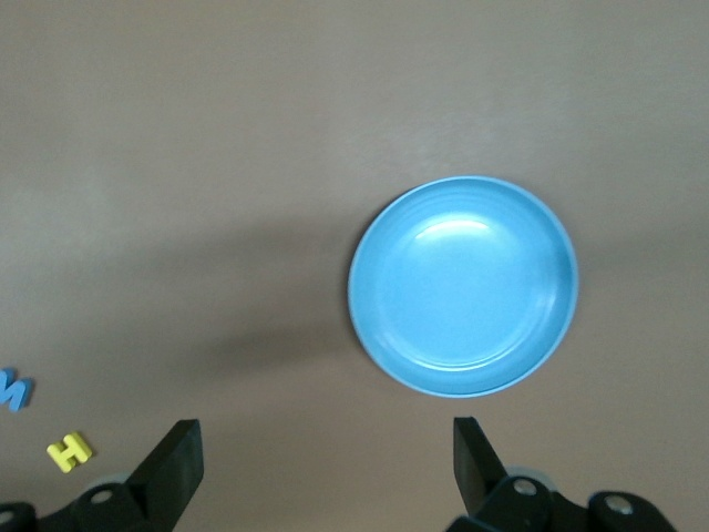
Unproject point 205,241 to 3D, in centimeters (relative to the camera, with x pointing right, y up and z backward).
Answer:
(-13.9, 2.4, -39.2)

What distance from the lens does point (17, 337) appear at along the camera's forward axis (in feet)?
1.338

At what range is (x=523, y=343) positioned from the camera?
0.395 metres

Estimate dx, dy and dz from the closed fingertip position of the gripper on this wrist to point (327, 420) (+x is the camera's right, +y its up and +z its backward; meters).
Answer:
(-0.018, -0.090, -0.256)

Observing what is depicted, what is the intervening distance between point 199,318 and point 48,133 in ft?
0.694

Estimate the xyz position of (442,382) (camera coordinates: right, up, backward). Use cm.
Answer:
(7.9, -10.6, -39.6)

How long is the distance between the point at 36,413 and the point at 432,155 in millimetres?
457

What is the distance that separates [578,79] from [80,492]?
2.033 feet

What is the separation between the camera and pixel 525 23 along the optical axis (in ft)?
1.184

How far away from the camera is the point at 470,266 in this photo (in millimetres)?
390

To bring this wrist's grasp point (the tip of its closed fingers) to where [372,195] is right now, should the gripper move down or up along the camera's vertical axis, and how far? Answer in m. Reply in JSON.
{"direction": "up", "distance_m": 0.124}

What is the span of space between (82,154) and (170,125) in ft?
0.277

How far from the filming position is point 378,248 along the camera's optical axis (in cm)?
38.1

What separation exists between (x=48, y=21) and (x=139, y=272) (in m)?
0.225

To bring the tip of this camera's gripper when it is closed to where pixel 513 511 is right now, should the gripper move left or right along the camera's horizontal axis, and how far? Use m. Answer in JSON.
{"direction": "right", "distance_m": 0.046}

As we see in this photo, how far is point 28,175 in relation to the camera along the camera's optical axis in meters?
0.384

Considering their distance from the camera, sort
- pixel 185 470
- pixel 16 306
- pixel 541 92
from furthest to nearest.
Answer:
pixel 16 306 > pixel 541 92 > pixel 185 470

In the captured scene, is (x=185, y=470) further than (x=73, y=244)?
No

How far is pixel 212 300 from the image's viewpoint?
1.315ft

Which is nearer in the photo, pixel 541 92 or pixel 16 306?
pixel 541 92

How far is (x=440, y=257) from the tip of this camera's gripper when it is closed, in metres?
0.251

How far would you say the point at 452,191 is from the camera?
372 mm

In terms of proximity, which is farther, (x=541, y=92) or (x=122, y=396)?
(x=122, y=396)

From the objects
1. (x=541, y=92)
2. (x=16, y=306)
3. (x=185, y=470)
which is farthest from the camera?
(x=16, y=306)

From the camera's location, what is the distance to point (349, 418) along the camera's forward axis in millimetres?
419

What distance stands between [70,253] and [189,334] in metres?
0.133

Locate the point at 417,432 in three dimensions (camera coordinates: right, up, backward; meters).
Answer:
(0.059, -0.163, -0.422)
